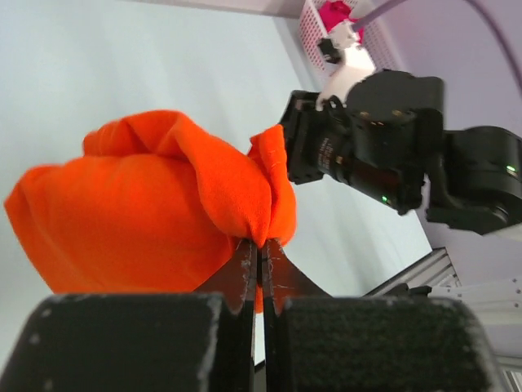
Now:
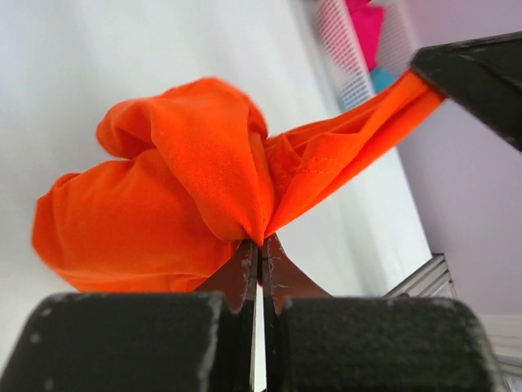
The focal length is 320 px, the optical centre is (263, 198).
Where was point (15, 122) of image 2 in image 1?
[30, 119]
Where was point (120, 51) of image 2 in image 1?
[120, 63]
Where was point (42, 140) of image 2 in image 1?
[52, 134]
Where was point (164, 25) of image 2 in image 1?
[159, 42]
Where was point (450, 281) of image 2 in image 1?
[454, 275]
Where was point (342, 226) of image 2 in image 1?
[333, 216]
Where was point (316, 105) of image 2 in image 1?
hidden
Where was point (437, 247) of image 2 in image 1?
[438, 242]
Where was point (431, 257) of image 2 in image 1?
[431, 250]
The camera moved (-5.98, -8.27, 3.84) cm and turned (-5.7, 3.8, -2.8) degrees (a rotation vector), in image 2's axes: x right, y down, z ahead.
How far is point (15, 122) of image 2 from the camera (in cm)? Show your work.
In image 1: (30, 119)
Lens distortion: small
With the camera's turn undone = (30, 119) rotated by (5.7, -3.8, 2.8) degrees = (-7, 66)
Parallax in y = 66 − 122 = -56 px
Pixels from centre = 66 − 198 = -132 px
Depth = (focal length × move down − pixels from centre × move ahead) ÷ parallax = (320 × (-8.27) − (-132) × 3.84) ÷ (-56) = (-2646.4 − (-506.88)) ÷ (-56) = -2139.52 ÷ (-56) = 38.2 cm
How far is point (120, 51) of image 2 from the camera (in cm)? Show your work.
In image 1: (120, 63)
Lens distortion: small
With the camera's turn undone = (120, 63) rotated by (5.7, -3.8, 2.8) degrees = (94, 10)
Parallax in y = 10 − 51 = -41 px
Pixels from centre = 10 − 198 = -188 px
Depth = (focal length × move down − pixels from centre × move ahead) ÷ parallax = (320 × (-8.27) − (-188) × 3.84) ÷ (-41) = (-2646.4 − (-721.92)) ÷ (-41) = -1924.48 ÷ (-41) = 46.9 cm
